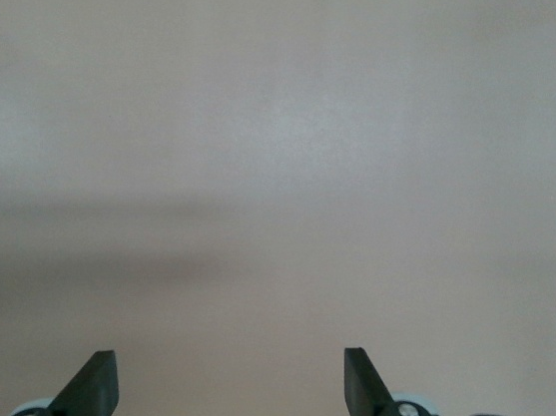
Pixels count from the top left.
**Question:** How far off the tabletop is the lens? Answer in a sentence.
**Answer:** It's 58.1 centimeters up.

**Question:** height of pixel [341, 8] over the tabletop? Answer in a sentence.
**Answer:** Its height is 0.0 centimeters.

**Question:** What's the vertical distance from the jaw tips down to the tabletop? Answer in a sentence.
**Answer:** I'd estimate 42.5 centimeters.

